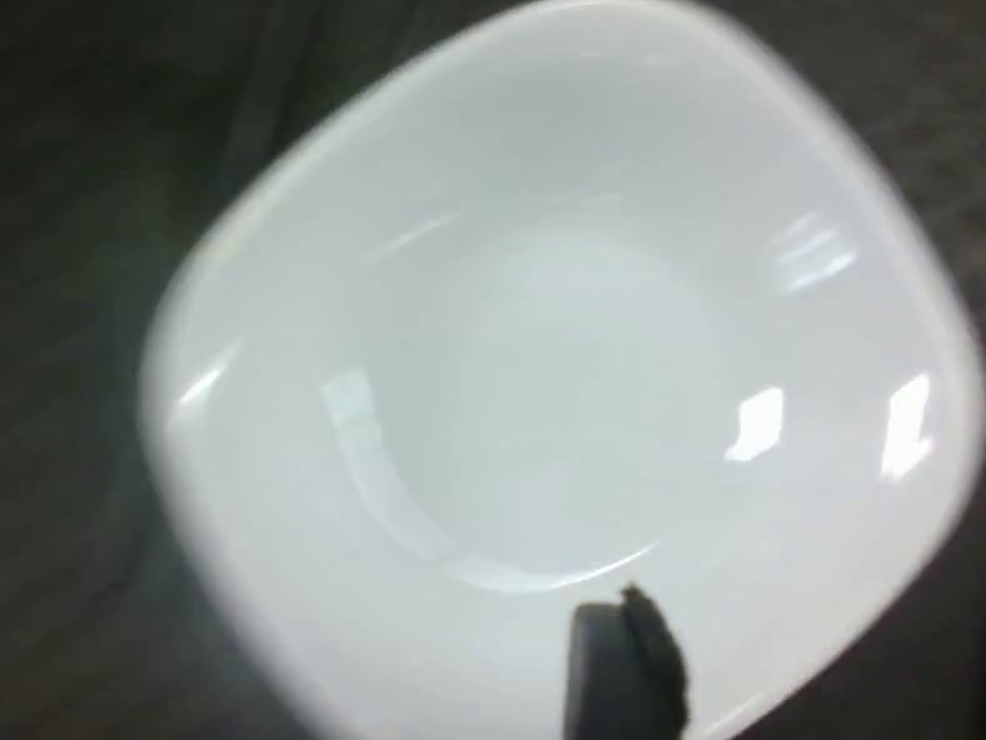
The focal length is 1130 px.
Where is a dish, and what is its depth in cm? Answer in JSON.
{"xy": [563, 393], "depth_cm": 23.4}
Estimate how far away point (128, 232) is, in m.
0.249
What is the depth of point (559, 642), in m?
0.214
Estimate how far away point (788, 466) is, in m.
0.220
